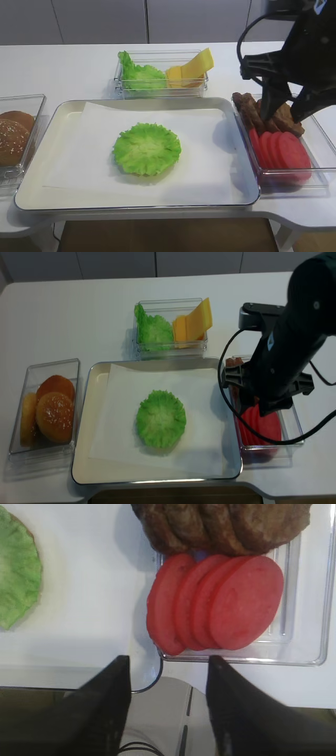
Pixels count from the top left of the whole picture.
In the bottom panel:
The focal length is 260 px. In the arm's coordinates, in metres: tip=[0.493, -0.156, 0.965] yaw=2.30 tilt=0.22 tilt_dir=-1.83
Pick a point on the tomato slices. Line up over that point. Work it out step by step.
Tomato slices: at (220, 603)
Where the gripper would land: (181, 634)
Error right in the picture ~ 0.030 m
Error up in the picture ~ 0.024 m
Picture right, in the arm's axes = (cos(yaw), sin(yaw)) = (cos(2.30), sin(2.30)) = (-0.666, 0.746)
Picture up, in the arm's axes = (-sin(yaw), cos(yaw)) = (-0.746, -0.666)
Move = error right * picture right + error up * picture up = 0.030 * (-0.666, 0.746) + 0.024 * (-0.746, -0.666) = (-0.038, 0.006) m
New position = tip + move = (0.493, -0.156) + (-0.038, 0.006) = (0.455, -0.150) m
Distance to move = sqrt((-0.038)**2 + 0.006**2) = 0.038 m
Lined up before the move (within 0.02 m)? 0.038 >= 0.02, so no
